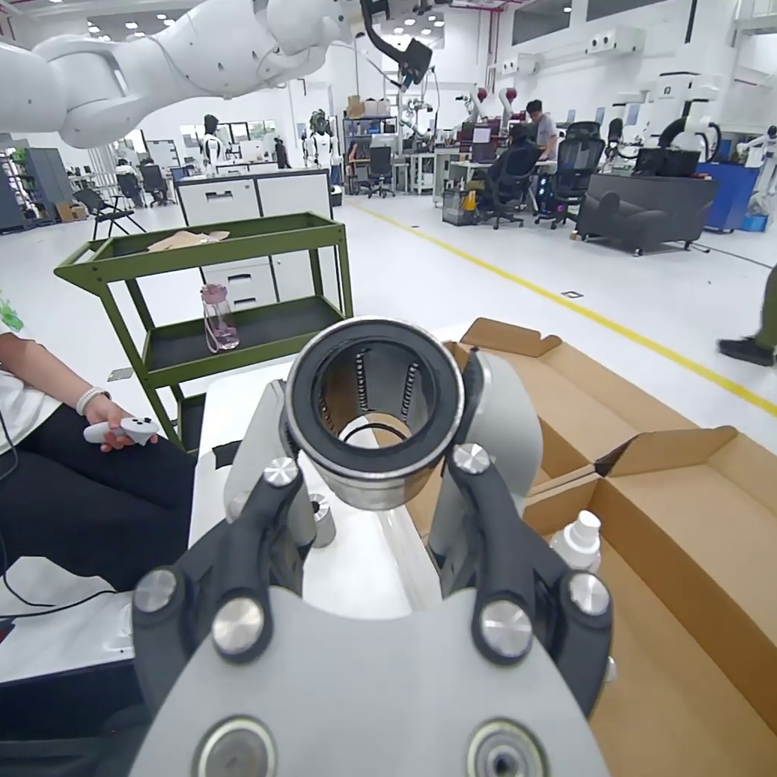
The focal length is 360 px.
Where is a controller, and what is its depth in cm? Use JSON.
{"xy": [139, 429], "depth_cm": 67.4}
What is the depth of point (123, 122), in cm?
45.3
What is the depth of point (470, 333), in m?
0.622
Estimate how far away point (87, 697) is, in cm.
50.2
